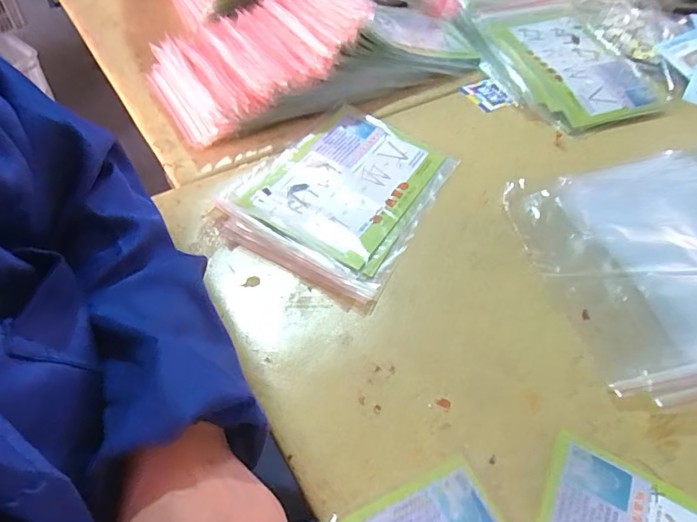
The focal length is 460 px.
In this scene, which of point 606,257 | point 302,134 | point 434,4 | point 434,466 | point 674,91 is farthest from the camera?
point 434,4

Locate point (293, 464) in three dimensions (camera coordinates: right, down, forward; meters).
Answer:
(-0.039, 0.142, 0.318)

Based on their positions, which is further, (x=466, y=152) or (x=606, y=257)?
(x=466, y=152)

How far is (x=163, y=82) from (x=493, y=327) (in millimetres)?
465

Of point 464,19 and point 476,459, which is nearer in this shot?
point 476,459

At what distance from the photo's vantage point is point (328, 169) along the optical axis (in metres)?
0.500

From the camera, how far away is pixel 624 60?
26.45 inches

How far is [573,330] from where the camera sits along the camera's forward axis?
0.414 meters

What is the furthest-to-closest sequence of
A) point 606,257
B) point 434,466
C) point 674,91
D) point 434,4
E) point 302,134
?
point 434,4
point 674,91
point 302,134
point 606,257
point 434,466

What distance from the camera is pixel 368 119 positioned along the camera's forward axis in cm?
56.4

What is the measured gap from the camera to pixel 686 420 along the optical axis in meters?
0.371

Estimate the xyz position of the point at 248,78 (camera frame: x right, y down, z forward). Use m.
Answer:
(-0.112, -0.205, 0.507)

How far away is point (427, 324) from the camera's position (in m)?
0.402

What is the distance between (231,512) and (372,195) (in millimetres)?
333

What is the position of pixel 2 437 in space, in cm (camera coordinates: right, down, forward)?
(-13.2, 6.8, 16.4)

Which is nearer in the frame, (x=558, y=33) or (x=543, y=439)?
(x=543, y=439)

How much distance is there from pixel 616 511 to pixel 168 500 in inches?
11.49

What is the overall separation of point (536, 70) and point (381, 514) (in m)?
0.572

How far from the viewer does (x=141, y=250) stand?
11.56 inches

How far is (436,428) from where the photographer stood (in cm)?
34.6

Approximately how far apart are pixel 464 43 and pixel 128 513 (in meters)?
0.695

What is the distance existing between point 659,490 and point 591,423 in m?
0.054

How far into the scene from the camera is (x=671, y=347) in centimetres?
39.7
